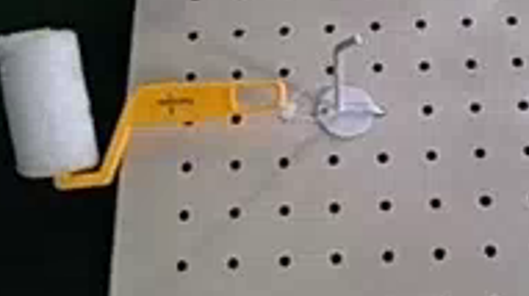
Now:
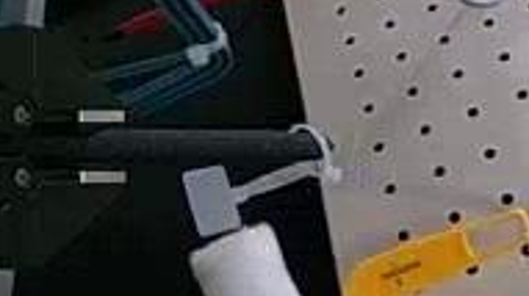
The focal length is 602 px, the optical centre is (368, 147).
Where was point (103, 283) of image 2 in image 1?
out of view
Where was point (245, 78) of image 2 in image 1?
out of view
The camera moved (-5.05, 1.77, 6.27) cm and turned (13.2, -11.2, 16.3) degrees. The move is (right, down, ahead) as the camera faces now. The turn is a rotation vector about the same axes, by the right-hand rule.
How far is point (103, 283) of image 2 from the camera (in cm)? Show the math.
In image 1: out of view, so can't triangulate
Estimated depth ~ 38.0 cm
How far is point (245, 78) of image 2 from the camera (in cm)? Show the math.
In image 1: out of view, so can't triangulate
Estimated depth ~ 43.0 cm
